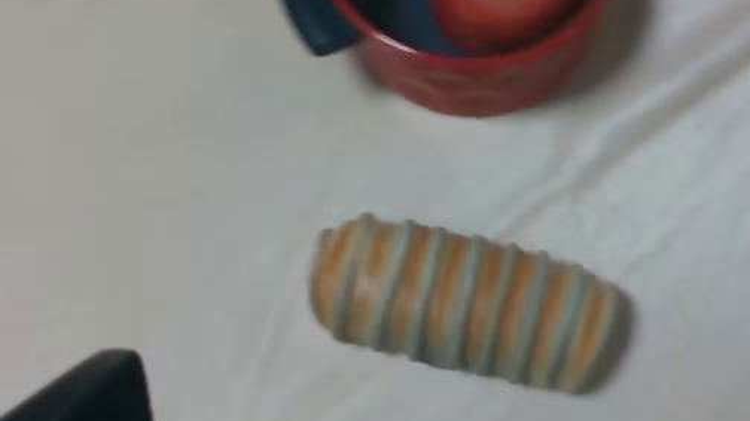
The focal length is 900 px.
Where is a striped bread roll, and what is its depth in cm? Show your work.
Position in the image: (448, 299)
Edge pixels: (315, 270), (609, 334)
Apparent span = sqrt((609 - 315)**2 + (334 - 270)**2) = 301 px
Actual span ~ 13.7 cm
Distance = focal length * actual span / apparent span = 900 * 13.7 / 301 = 41.0 cm
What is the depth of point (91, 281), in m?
0.454
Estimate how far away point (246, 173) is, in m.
0.473
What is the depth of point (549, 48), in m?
0.421
